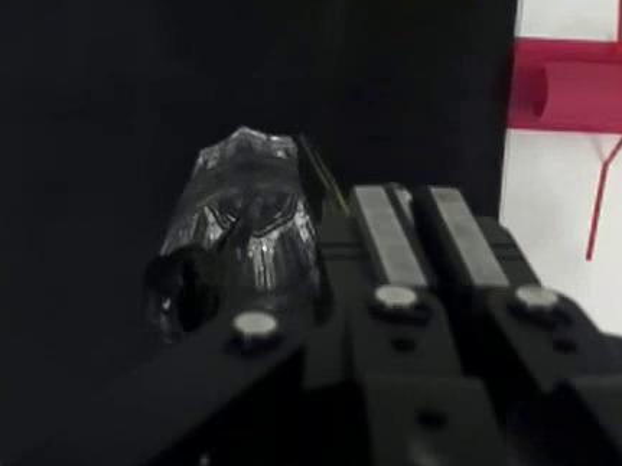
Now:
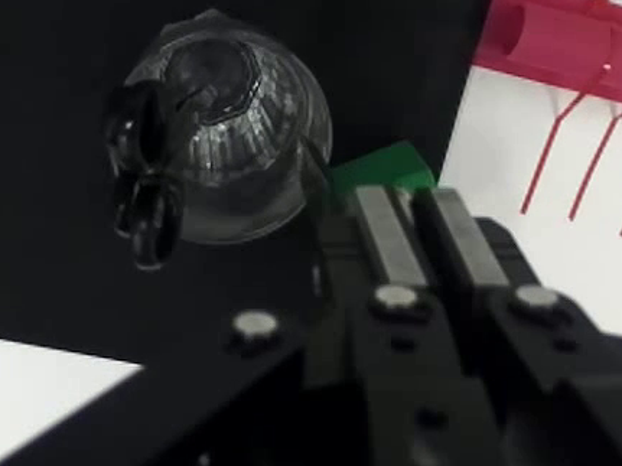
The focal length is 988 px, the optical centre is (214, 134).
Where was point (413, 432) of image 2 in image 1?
on the gripper
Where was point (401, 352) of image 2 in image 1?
on the gripper
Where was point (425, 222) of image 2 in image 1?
on the gripper
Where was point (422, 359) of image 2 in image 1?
on the gripper
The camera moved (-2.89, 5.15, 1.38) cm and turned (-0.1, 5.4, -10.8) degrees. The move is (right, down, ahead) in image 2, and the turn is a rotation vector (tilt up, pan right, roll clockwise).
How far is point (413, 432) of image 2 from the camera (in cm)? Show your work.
Match in image 1: it moves with the camera, so can't triangulate
Depth ≈ 9.3 cm
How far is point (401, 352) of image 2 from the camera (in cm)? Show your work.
Match in image 1: it moves with the camera, so can't triangulate
Depth ≈ 11.3 cm
